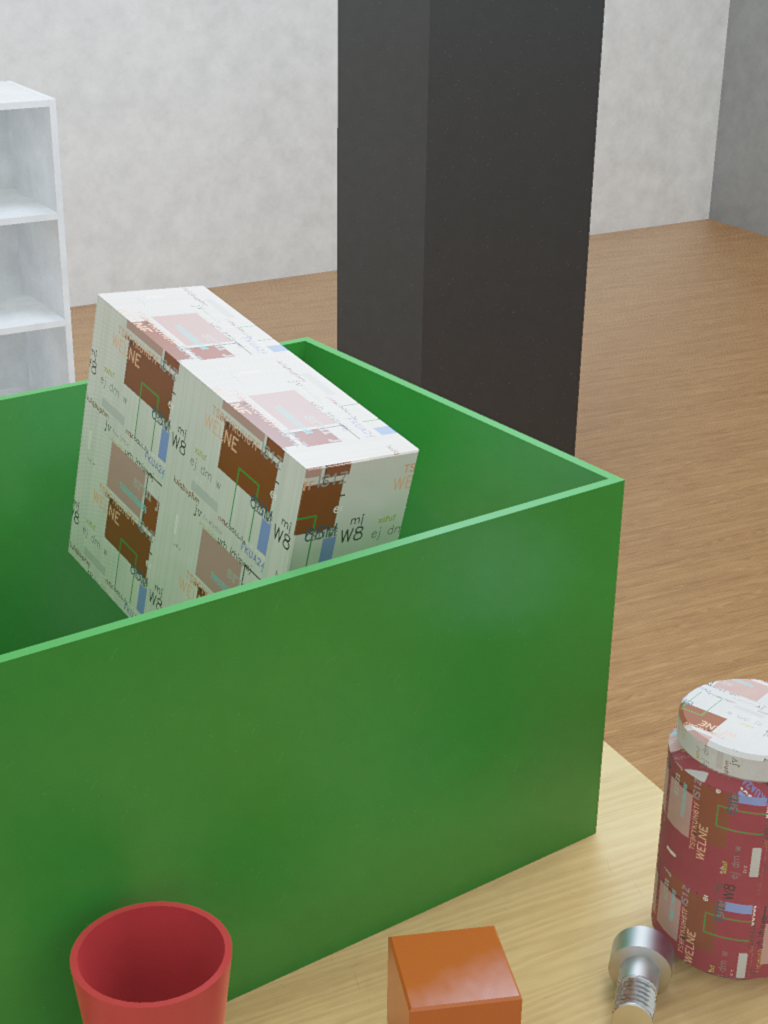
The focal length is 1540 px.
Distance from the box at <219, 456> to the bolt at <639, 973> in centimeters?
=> 32.4 cm
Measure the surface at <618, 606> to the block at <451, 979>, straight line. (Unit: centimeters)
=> 210.6 cm
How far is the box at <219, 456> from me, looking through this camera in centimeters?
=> 77.3 cm
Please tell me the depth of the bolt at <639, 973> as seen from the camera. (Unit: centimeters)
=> 74.2 cm
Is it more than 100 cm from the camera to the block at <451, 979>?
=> no
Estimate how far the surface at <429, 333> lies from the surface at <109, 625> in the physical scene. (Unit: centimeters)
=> 215.5 cm
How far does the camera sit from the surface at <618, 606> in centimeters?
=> 276.7 cm
